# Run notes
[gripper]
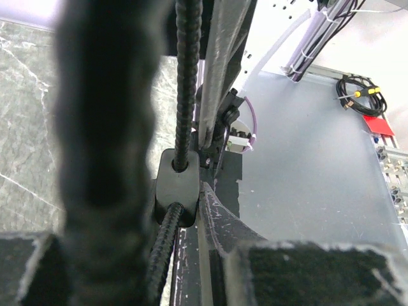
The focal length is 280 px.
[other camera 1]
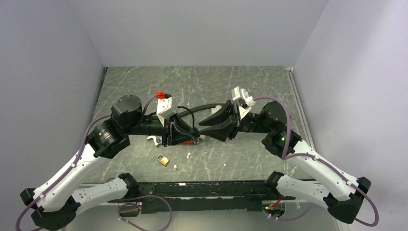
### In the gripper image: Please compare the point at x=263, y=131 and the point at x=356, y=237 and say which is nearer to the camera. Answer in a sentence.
The point at x=356, y=237 is closer.

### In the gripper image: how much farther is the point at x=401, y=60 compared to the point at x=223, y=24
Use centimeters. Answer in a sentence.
I'd say 89.0cm.

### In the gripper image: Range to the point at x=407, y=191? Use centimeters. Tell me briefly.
About 66.8cm from the camera.

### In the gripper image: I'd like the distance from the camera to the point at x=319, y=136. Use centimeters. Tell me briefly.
Looks like 72.0cm.

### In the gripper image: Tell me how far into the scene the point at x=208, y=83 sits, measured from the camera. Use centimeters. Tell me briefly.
13.1cm, roughly.

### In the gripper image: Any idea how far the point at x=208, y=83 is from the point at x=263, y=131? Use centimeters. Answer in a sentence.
It comes to 56.8cm.

